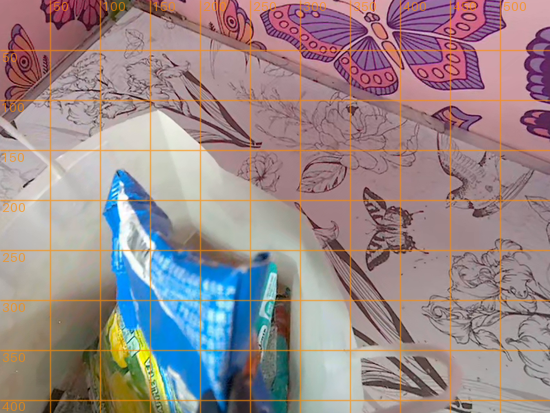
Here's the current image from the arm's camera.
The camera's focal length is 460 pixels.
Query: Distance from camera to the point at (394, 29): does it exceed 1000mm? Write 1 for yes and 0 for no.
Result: 0
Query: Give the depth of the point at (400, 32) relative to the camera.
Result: 584mm
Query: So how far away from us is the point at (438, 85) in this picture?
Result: 615mm
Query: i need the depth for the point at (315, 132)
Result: 621mm
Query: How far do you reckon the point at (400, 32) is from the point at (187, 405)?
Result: 567mm
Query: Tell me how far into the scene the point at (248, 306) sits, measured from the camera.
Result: 88mm
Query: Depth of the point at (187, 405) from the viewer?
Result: 103mm
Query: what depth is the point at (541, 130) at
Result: 594mm
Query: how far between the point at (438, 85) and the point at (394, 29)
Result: 91mm
